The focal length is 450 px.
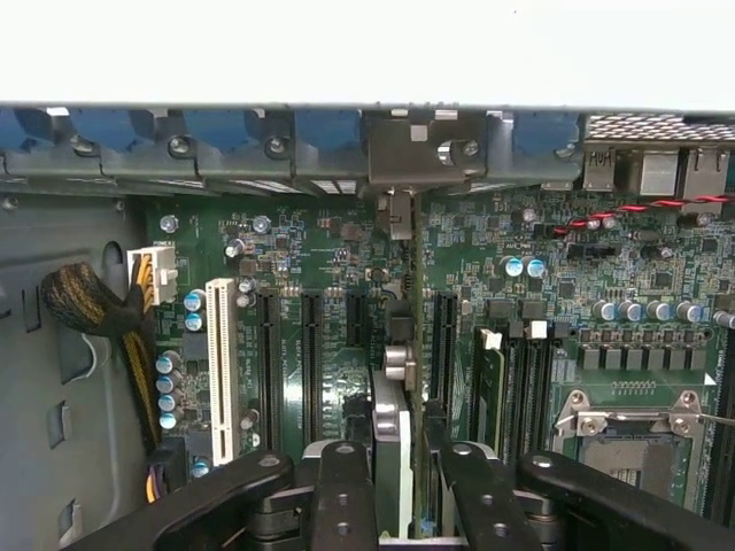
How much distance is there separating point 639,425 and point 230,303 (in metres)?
0.205

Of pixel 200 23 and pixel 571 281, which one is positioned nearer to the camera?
pixel 200 23

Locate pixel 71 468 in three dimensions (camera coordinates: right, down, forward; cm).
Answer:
(-10.8, 6.9, 16.4)

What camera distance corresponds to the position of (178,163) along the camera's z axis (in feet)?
0.313

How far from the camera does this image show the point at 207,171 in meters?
0.097

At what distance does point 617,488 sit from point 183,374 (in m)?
0.184

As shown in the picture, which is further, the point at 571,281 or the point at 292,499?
the point at 571,281

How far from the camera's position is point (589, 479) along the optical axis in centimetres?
9.5

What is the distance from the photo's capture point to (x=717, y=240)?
0.211 metres

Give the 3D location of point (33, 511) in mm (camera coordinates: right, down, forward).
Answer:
(-108, 75, 146)

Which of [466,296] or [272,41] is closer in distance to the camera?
[272,41]

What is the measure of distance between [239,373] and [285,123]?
14.9cm

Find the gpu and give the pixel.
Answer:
(393, 425)

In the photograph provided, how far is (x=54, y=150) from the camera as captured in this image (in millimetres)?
94

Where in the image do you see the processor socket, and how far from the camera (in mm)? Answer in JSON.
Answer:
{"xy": [625, 429], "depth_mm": 221}

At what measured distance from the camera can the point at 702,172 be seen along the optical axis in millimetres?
178

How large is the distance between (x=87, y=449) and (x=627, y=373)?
241 mm

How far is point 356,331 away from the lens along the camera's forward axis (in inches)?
8.04

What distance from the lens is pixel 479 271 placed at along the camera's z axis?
0.210m
